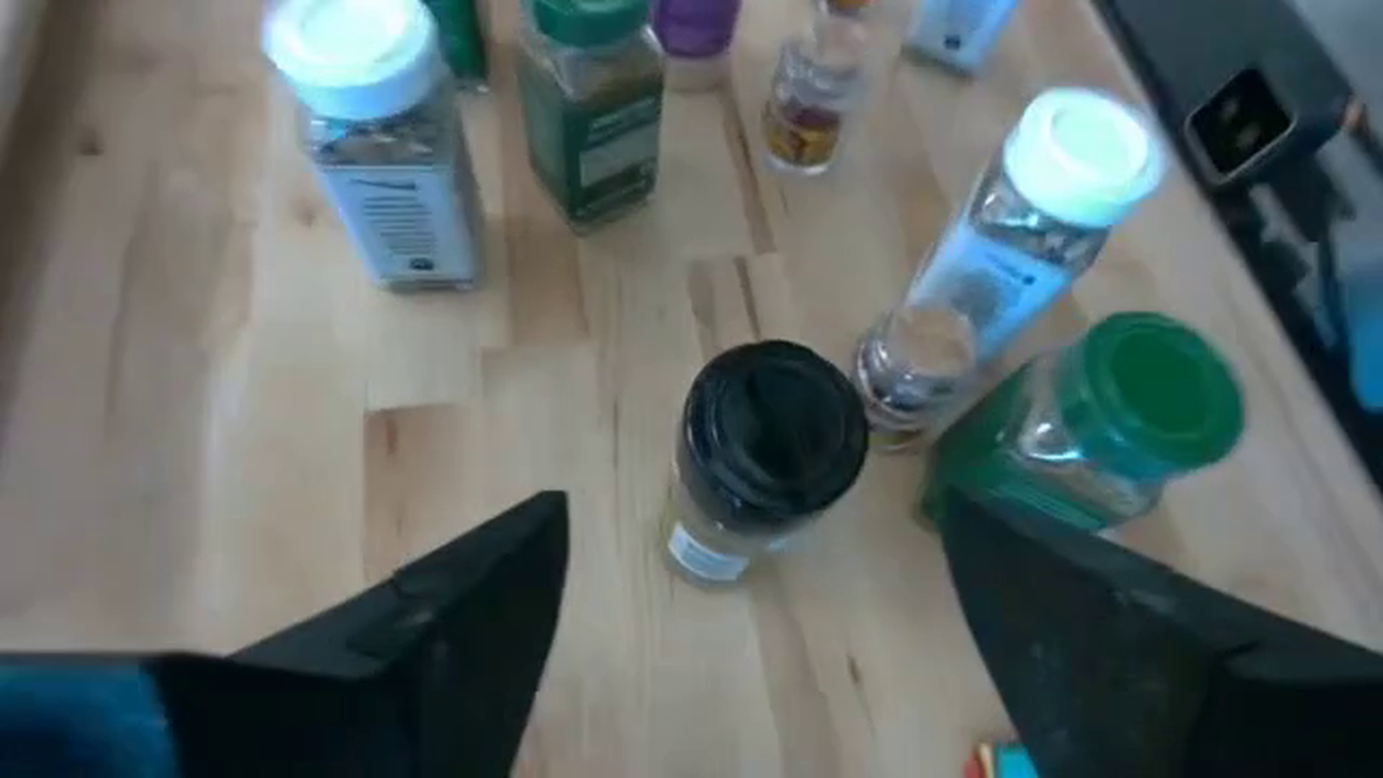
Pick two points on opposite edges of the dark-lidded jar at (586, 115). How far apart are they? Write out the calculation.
Real size: about 5.1 cm
Edges: (526, 115), (660, 115)
Size in the image = 660 - 526 = 134 px
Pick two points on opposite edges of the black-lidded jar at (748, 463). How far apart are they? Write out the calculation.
Real size: about 4.1 cm
Edges: (677, 450), (851, 482)
Size in the image = sqrt((851 - 677)^2 + (482 - 450)^2) = 177 px
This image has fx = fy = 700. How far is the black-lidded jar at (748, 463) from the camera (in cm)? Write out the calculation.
Depth = focal length * real size / size in the image = 700 * 4.1 / 177 = 16.2 cm
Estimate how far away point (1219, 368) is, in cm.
17.9
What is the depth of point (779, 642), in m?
0.245
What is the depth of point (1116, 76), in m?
0.388
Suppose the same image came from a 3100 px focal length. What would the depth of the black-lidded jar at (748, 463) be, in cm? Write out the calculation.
Depth = focal length * real size / size in the image = 3100 * 4.1 / 177 = 71.8 cm
